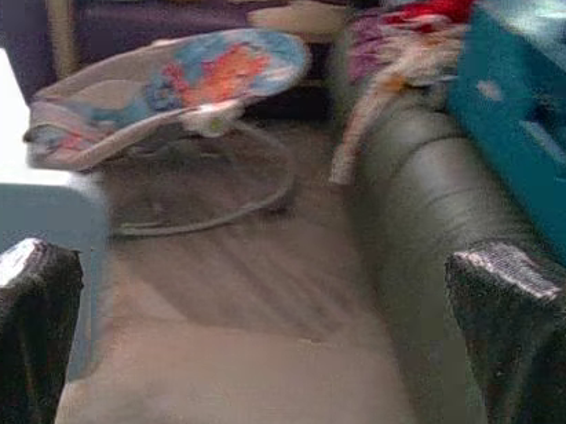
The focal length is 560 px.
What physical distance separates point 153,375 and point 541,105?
2.550 ft

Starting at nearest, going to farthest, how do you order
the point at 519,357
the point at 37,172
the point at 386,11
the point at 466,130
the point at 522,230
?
the point at 519,357
the point at 37,172
the point at 522,230
the point at 466,130
the point at 386,11

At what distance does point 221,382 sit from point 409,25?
0.808 metres

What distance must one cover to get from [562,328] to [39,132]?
1339mm

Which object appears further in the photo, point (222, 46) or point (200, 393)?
point (222, 46)

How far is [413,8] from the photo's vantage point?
1215 millimetres

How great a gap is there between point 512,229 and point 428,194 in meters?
0.160

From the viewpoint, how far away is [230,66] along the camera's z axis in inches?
57.23

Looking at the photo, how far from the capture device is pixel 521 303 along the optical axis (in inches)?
3.25

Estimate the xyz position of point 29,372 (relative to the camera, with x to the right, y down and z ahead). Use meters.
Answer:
(-0.035, 0.022, 0.073)

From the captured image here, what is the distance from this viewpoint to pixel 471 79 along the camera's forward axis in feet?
3.106

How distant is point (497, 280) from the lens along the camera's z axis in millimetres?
89

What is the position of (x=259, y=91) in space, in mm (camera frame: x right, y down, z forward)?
(-55, -275, 1289)

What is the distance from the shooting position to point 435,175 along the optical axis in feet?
3.004

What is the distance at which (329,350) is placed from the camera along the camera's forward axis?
1.140 m

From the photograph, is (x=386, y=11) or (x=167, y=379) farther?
(x=386, y=11)

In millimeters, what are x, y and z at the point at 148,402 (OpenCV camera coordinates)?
(-244, 347, 986)

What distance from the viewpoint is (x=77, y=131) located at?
4.274 ft

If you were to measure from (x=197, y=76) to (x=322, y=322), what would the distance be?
2.389ft

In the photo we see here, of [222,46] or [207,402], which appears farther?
[222,46]

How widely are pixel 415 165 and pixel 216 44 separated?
76.3cm

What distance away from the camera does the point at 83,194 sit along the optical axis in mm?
393

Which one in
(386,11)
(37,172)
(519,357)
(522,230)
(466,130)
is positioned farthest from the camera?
(386,11)
